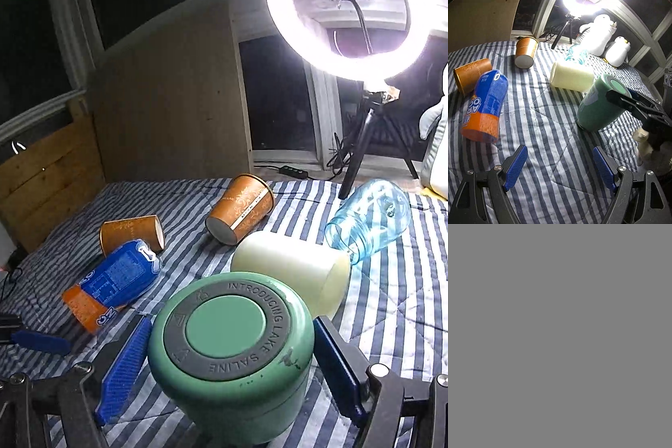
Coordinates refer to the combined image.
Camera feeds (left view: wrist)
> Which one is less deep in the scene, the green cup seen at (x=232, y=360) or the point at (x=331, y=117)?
the green cup seen at (x=232, y=360)
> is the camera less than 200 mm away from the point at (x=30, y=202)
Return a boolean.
false
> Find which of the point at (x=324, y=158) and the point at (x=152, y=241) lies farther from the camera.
the point at (x=324, y=158)
